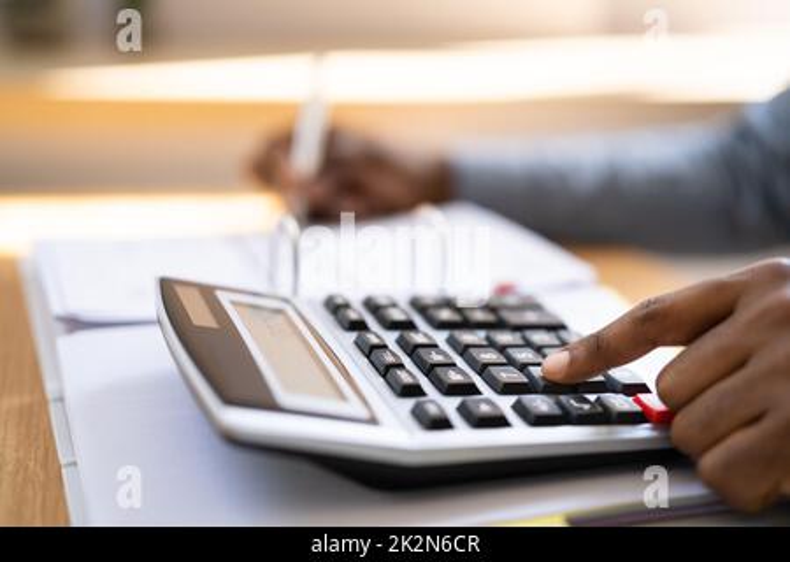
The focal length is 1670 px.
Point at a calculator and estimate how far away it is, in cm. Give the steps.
Location: (401, 383)
Endpoints: (169, 345), (664, 425)
Span in pixels = sqrt((664 - 169)**2 + (425 - 345)**2) = 501 px
Physical span ~ 18.9 cm
Distance from the camera = focal length * physical span / span in pixels = 1670 * 18.9 / 501 = 63.0 cm
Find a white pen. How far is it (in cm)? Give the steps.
Location: (309, 136)
Endpoints: (299, 222), (322, 55)
Span in pixels = sqrt((322 - 299)**2 + (222 - 55)**2) = 169 px
Physical span ~ 10.9 cm
Distance from the camera = focal length * physical span / span in pixels = 1670 * 10.9 / 169 = 107.7 cm
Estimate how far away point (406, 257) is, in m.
0.924
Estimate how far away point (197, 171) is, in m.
1.361
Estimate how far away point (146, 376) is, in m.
0.703
